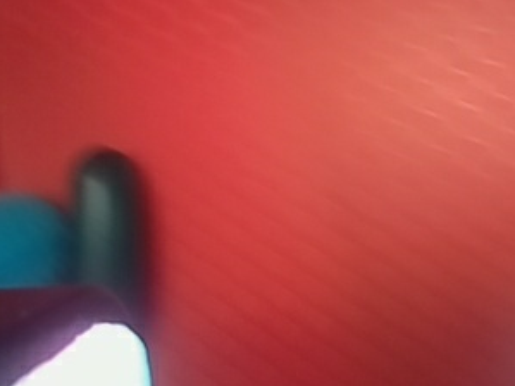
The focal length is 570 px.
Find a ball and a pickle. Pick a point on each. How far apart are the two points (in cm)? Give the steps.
Ball: pixel (4, 242), depth ≈ 18.1 cm
Pickle: pixel (111, 216), depth ≈ 18.8 cm
Difference in the image plane ≈ 3.4 cm
Depth difference = 18.8 - 18.1 = 0.7 cm
Total distance = sqrt(difference in the image plane^2 + depth difference^2) = sqrt(3.4^2 + 0.7^2) = 3.5 cm
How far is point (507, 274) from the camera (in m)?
0.186
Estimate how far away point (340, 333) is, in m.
0.193
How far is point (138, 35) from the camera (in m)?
0.214
